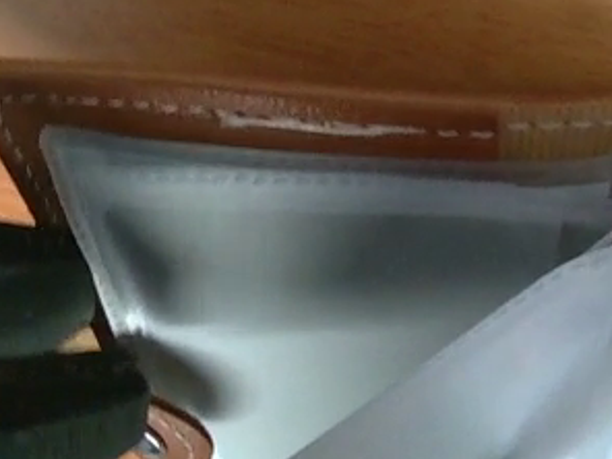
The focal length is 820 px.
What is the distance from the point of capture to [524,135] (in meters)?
0.076

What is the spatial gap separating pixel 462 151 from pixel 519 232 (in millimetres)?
11

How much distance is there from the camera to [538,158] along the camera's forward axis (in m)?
0.077

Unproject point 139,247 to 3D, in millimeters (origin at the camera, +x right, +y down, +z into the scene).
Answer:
(-19, 2, 97)

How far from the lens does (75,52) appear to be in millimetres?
110

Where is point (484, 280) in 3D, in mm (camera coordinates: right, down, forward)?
(20, 6, 89)

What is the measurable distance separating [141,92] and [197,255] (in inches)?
0.87

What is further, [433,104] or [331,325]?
[331,325]

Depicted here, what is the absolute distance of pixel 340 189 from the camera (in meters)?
0.085

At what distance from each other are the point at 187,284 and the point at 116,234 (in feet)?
0.035

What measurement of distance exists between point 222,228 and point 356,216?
0.62 inches

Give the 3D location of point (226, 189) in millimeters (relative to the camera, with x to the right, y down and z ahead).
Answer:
(-8, -4, 88)

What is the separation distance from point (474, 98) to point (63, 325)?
0.066 meters

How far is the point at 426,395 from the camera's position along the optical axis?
79mm

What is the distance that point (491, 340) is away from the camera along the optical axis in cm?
8.0

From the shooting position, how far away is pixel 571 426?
9.9cm

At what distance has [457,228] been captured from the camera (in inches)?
3.36

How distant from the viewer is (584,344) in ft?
0.288

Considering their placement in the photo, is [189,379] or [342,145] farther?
[189,379]

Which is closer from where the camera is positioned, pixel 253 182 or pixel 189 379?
pixel 253 182
